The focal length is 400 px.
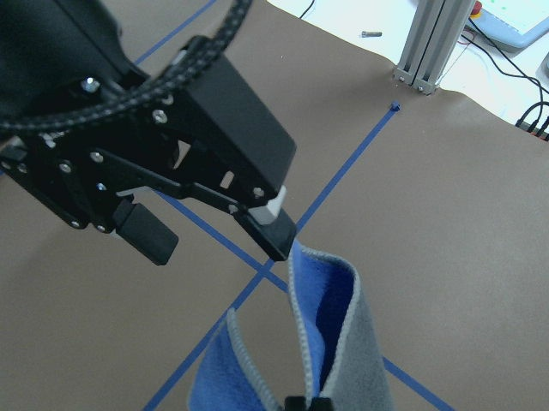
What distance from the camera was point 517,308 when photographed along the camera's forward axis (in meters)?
0.47

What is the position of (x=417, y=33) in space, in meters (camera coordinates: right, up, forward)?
(0.196, 0.237, 0.549)

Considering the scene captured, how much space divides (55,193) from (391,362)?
15.20 inches

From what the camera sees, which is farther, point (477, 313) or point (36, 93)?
point (477, 313)

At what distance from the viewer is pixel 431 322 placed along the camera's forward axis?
463 mm

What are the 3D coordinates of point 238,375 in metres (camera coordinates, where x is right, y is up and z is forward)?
(-0.018, -0.080, 0.186)

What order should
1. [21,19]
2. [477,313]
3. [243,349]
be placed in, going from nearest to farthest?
1. [21,19]
2. [243,349]
3. [477,313]

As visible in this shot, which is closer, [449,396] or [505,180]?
[449,396]

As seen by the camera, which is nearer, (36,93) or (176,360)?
(36,93)

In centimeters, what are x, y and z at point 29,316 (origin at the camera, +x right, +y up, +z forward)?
(-29.9, -13.7, 48.0)

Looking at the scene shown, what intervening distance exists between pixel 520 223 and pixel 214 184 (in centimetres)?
47.7

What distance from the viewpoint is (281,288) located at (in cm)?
48.5

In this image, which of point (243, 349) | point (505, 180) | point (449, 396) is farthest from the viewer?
point (505, 180)

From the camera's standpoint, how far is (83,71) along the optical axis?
15.2 centimetres

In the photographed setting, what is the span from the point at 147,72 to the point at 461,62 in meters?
0.56

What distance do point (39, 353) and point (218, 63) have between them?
0.46 metres

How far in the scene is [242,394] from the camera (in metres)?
0.18

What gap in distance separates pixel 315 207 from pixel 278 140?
0.36m

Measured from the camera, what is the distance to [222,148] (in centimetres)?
16.7

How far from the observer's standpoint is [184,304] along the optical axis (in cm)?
48.1

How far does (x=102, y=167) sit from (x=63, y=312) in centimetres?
37.0

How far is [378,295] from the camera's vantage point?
479 millimetres

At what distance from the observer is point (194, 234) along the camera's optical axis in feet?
1.72
